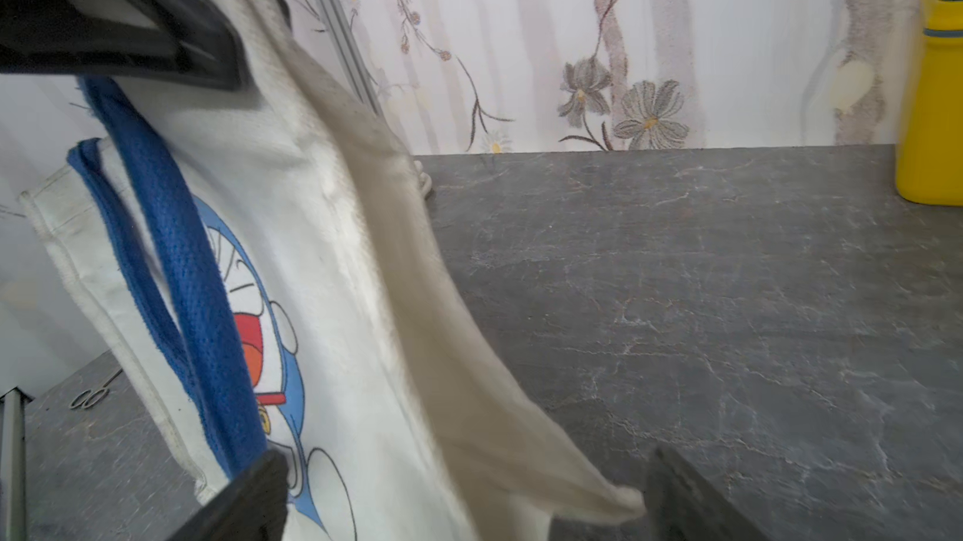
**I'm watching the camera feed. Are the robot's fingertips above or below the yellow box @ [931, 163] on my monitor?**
below

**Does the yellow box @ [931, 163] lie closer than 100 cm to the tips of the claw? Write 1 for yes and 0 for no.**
1

